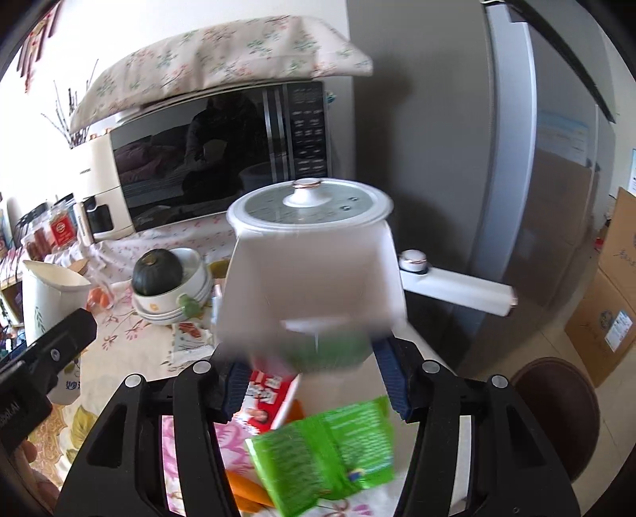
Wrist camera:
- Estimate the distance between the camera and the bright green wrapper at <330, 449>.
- 189 mm
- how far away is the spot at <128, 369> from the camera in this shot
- 294 mm
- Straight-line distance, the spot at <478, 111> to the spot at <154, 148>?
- 577 mm
